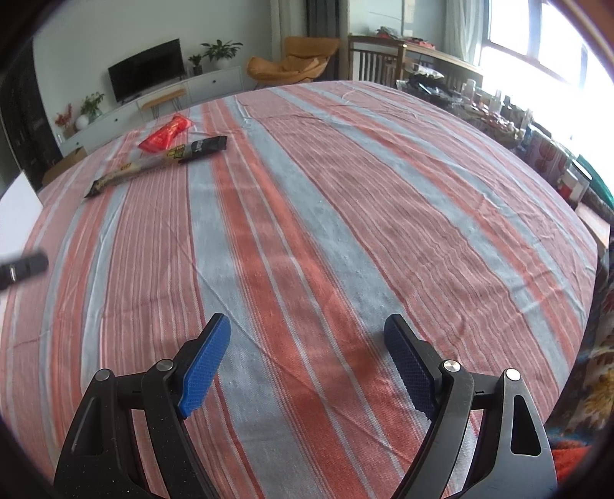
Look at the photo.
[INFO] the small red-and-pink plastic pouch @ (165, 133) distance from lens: 268 millimetres.
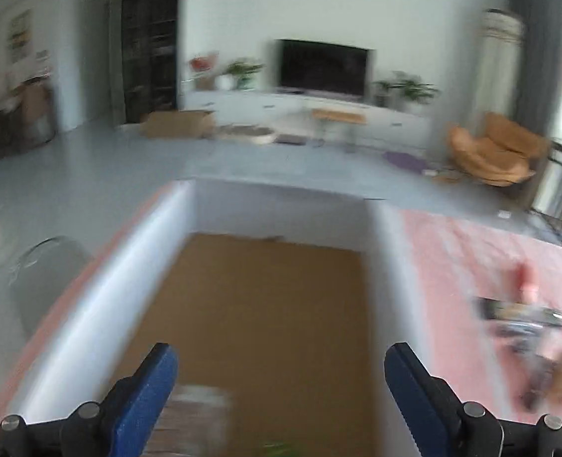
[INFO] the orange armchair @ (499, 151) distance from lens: 1853 millimetres.
